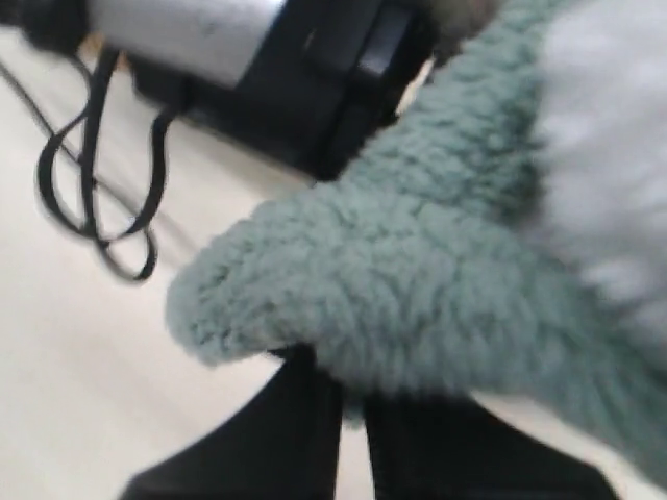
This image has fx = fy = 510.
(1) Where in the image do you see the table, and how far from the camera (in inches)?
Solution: <72, 353>, 9.5 inches
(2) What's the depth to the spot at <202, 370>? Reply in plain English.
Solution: The depth is 8.8 inches.
